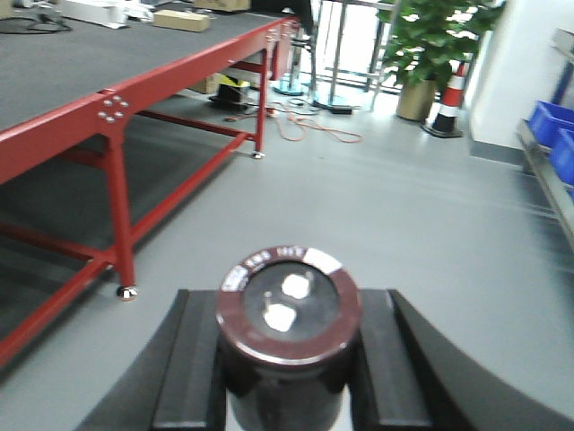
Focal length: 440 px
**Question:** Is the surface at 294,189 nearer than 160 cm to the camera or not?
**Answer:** No.

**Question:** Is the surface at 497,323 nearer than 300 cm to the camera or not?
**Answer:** Yes.

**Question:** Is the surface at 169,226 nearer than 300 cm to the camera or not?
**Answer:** Yes.

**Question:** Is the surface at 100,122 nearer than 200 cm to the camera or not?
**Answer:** Yes.

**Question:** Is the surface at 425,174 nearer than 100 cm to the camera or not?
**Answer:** No.

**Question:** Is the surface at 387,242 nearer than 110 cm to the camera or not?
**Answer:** No.

